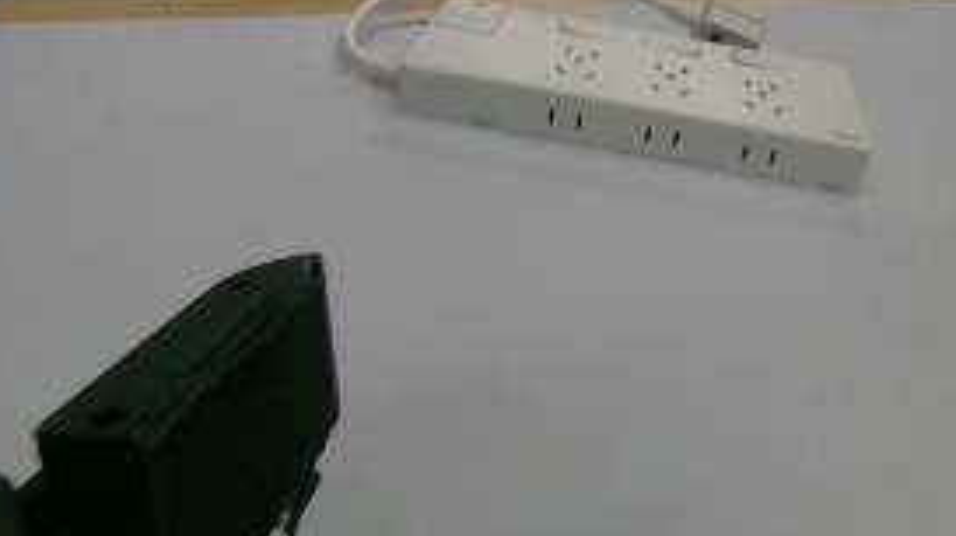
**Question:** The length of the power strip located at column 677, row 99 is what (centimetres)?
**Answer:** About 21.2 cm.

